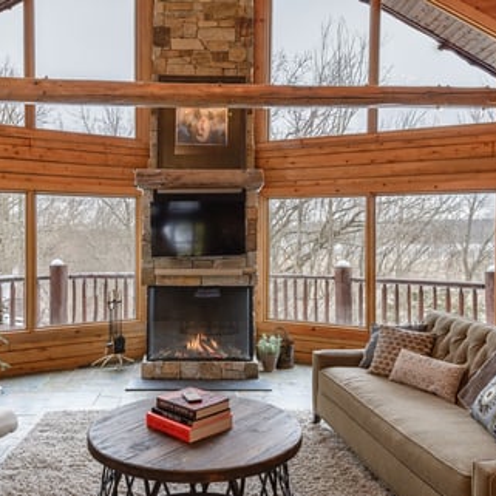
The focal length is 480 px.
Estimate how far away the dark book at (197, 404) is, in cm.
243.0
